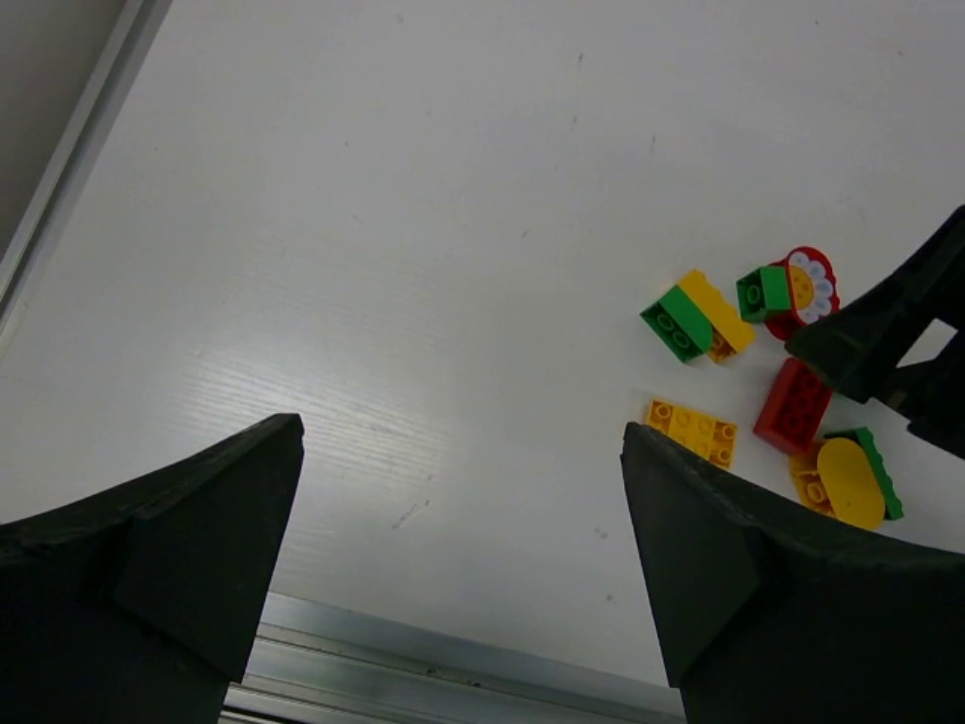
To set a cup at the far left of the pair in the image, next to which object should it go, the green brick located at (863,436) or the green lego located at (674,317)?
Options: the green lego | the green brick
the green lego
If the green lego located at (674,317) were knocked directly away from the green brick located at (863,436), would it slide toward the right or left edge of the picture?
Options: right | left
left
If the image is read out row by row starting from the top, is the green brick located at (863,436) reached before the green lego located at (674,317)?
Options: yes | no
no
